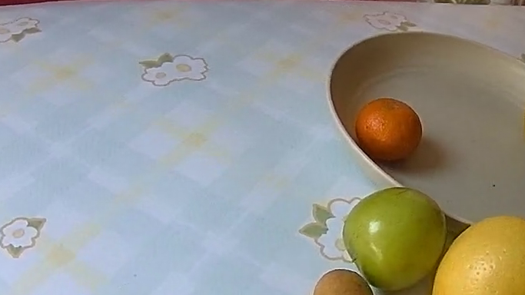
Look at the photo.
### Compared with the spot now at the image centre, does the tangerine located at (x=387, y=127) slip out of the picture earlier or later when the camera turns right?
later

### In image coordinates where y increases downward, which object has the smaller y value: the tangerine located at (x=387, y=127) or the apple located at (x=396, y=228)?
the tangerine

